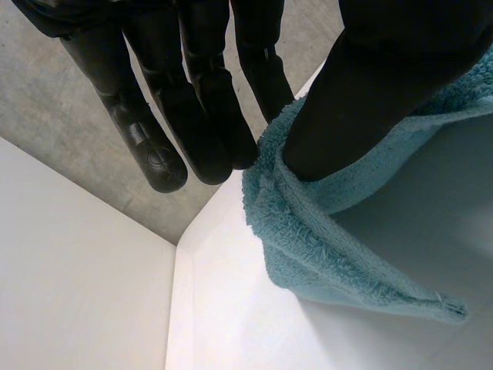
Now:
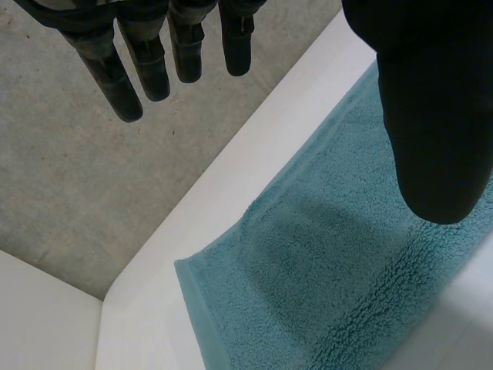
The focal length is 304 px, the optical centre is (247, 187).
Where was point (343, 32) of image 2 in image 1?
out of view
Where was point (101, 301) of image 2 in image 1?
[175, 245]
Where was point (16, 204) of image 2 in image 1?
[105, 158]
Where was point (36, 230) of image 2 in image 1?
[121, 181]
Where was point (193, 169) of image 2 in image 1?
[257, 126]
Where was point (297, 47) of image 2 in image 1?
out of view
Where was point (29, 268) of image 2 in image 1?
[117, 213]
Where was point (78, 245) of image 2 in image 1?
[155, 196]
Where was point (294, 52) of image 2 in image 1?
out of view
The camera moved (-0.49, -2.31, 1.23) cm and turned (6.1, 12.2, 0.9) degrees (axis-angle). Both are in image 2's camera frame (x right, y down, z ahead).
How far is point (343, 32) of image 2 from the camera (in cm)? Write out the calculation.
Same point in image 1: out of view, so can't triangulate
Depth by eye ≈ 58.1 cm
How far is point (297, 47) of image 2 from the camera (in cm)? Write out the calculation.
Same point in image 1: out of view, so can't triangulate
Depth by eye ≈ 66.1 cm
